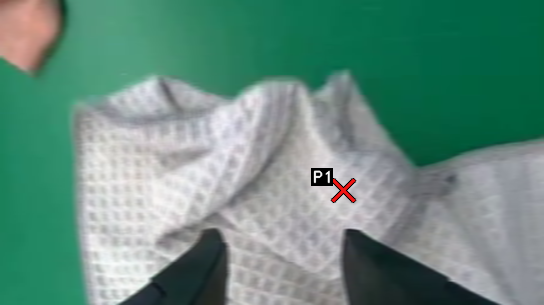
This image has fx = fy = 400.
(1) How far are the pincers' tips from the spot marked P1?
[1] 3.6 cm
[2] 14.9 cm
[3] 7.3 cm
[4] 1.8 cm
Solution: [3] 7.3 cm
